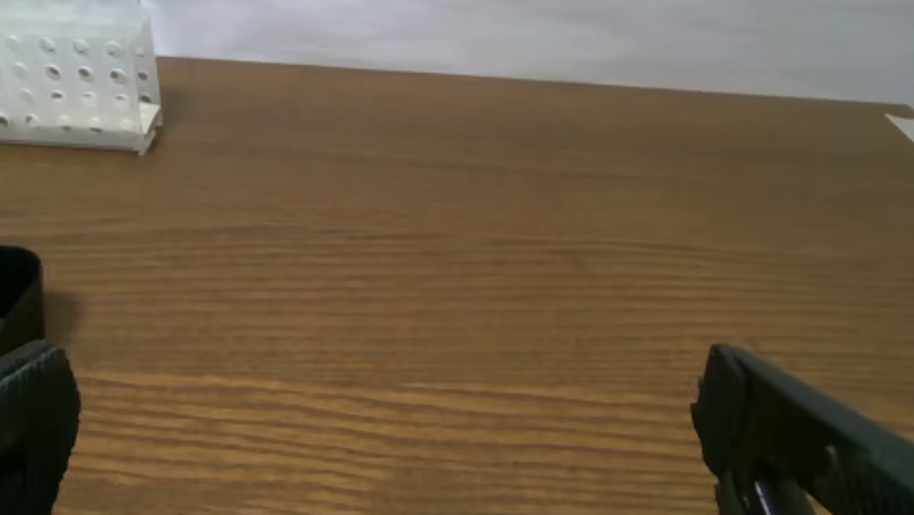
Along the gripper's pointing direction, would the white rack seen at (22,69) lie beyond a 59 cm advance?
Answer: no
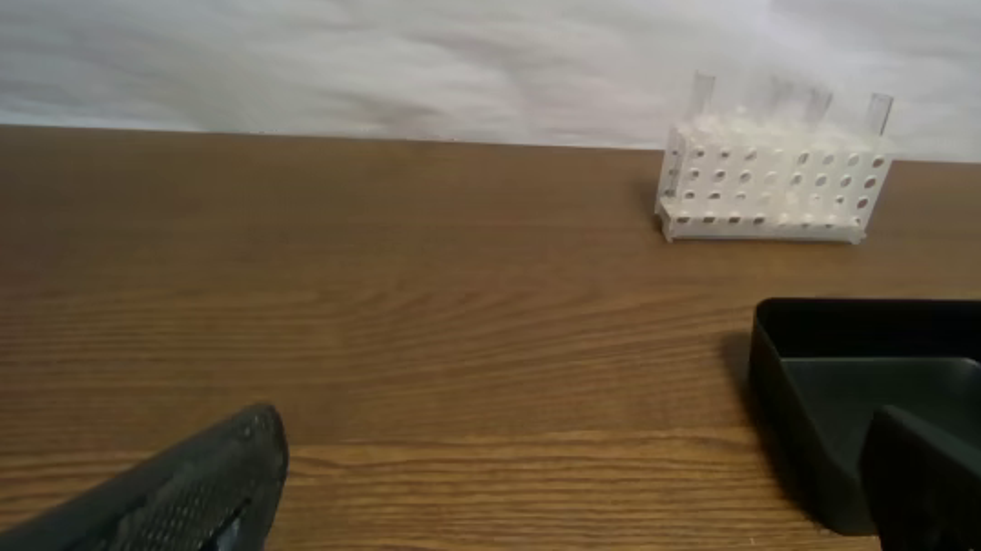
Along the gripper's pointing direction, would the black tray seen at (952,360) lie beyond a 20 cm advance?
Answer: yes
